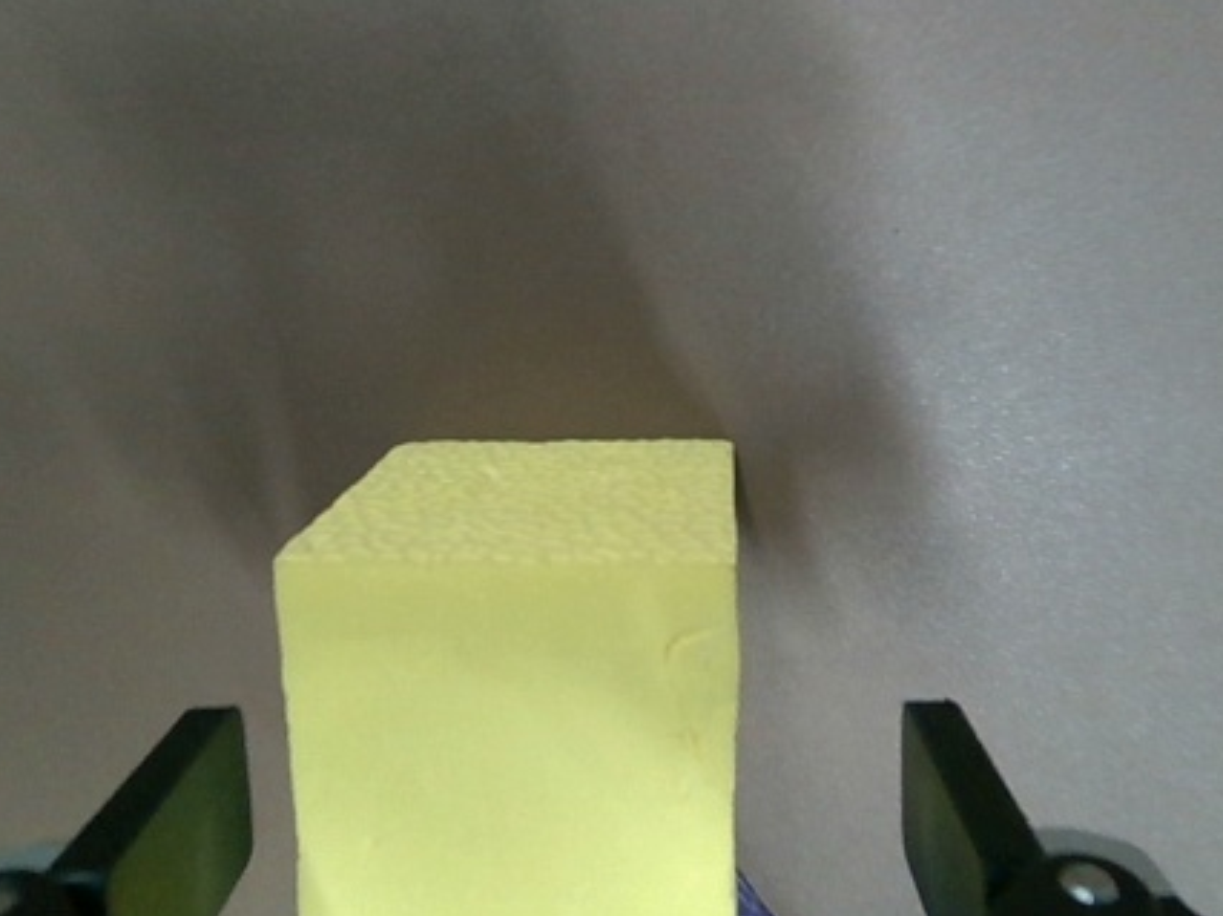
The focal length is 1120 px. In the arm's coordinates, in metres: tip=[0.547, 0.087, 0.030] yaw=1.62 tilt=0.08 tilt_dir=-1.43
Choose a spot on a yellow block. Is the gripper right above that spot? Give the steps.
Yellow block: pixel (512, 615)
Going straight down, the gripper lands at: (576, 716)
Gap right in the image ≈ -0.004 m
Gap up in the image ≈ 0.027 m
Image right, in the arm's axes = (cos(yaw), sin(yaw)) = (cos(1.62), sin(1.62)) = (-0.049, 0.999)
Image up, in the arm's axes = (-sin(yaw), cos(yaw)) = (-0.999, -0.049)
Move = gap right × image right + gap up × image up = -0.004 × (-0.049, 0.999) + 0.027 × (-0.999, -0.049) = (-0.027, -0.005) m
Goal = tip + move = (0.547, 0.087) + (-0.027, -0.005) = (0.520, 0.082) m
Length of the move = √((-0.027)² + (-0.005)²) = 0.027 m
Lined up (within 0.02 m)? 0.027 ≥ 0.02, so no
